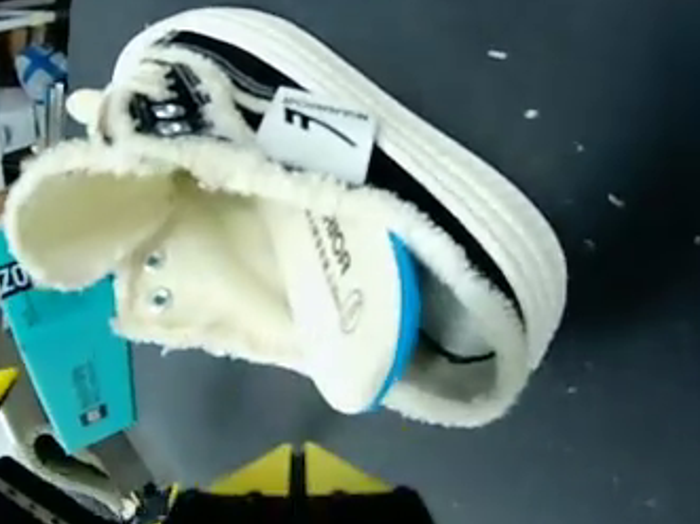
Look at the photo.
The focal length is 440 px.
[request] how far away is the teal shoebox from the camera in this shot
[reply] 0.526 meters
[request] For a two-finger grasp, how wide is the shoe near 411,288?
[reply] 0.118 meters
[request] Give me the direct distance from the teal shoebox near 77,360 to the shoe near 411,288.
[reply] 0.528 meters
